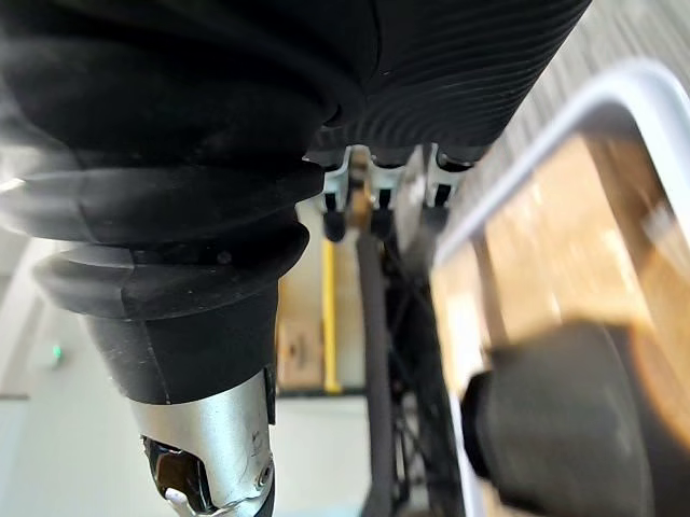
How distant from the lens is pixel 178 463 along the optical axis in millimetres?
87

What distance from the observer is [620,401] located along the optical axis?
0.160 metres

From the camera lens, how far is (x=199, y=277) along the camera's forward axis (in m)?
0.063

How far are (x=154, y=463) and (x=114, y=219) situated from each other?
0.241 ft

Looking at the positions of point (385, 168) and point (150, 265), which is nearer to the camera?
point (150, 265)

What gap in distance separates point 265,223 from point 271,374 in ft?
0.158

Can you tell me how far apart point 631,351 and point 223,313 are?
195 millimetres

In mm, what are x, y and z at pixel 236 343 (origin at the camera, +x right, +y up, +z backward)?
(-24, -17, -80)

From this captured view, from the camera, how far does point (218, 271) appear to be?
2.54 inches

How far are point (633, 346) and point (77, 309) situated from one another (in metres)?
0.220

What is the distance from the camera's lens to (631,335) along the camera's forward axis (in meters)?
0.159

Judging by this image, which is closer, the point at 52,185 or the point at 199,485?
the point at 52,185

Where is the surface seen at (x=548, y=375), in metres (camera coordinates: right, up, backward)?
(0.135, -0.065, -0.205)

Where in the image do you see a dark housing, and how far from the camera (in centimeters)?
[561, 421], 19.2 centimeters

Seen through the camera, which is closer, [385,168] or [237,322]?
[237,322]

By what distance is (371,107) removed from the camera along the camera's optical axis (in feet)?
0.253

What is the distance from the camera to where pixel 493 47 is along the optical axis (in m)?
0.062

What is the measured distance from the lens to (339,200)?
0.155m
